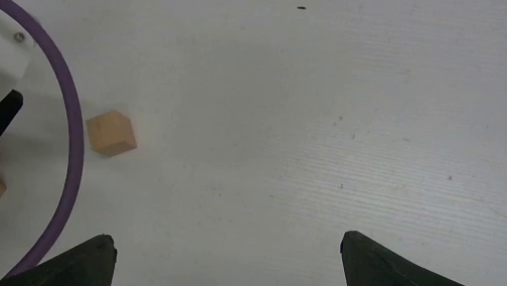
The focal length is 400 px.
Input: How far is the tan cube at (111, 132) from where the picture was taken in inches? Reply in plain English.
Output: The depth at the tan cube at (111, 132) is 13.5 inches.
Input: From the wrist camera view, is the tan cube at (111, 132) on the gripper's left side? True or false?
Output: True.
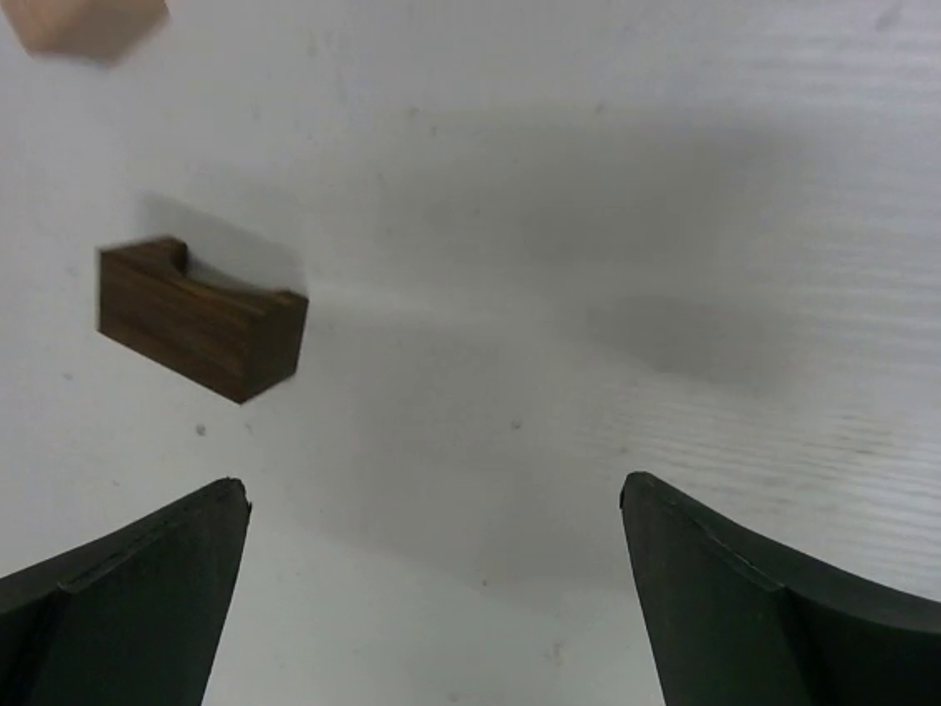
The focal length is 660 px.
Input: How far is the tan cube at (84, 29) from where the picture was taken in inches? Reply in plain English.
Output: The depth at the tan cube at (84, 29) is 7.2 inches.
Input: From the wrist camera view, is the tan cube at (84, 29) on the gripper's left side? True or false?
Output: True.
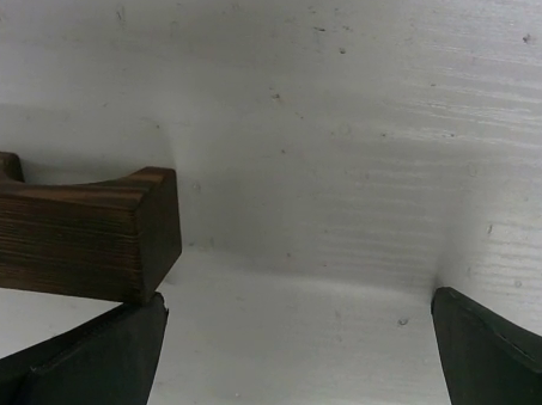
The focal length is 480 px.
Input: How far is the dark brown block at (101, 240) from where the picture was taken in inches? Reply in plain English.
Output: The depth at the dark brown block at (101, 240) is 4.7 inches.
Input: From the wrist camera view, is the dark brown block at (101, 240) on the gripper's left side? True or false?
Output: True.
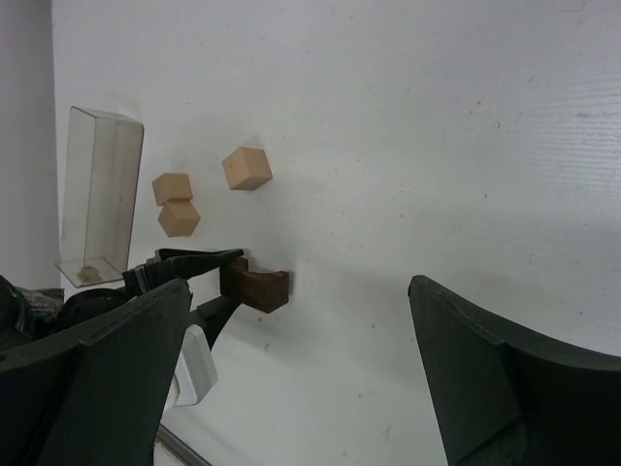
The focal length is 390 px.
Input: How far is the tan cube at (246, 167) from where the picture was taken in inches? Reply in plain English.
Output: The depth at the tan cube at (246, 167) is 13.3 inches.
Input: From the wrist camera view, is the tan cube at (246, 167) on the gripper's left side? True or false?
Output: True.
